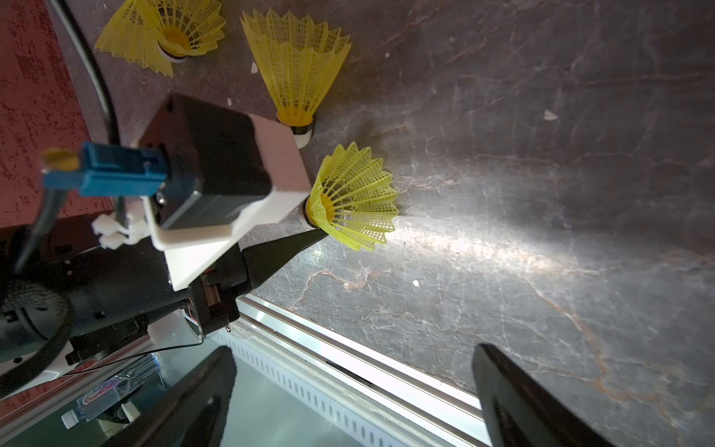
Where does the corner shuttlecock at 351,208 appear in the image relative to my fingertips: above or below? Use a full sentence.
The corner shuttlecock at 351,208 appears above the fingertips in the image.
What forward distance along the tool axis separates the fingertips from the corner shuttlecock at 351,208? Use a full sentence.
The along-axis distance from the fingertips to the corner shuttlecock at 351,208 works out to 0.097 m.
